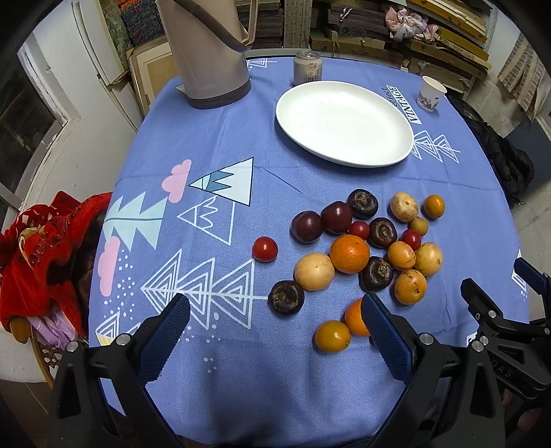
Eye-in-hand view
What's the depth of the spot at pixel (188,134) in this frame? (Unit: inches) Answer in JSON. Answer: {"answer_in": 14.4}
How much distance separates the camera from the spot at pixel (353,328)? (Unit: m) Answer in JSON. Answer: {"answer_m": 0.202}
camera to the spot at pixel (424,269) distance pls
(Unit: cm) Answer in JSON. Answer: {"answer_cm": 22.2}
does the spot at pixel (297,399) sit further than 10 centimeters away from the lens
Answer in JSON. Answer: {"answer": true}
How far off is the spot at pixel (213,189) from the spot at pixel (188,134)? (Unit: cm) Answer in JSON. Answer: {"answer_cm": 16.5}
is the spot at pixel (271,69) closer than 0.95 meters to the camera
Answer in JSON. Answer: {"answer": true}
